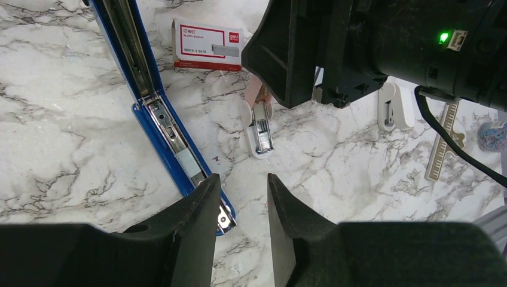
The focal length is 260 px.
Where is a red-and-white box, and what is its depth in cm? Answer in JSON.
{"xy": [206, 44], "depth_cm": 24.5}
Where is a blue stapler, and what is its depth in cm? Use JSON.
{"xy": [116, 12], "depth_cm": 14.5}
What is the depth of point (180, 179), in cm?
24.2
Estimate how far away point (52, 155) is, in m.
0.208
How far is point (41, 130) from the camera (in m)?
0.205
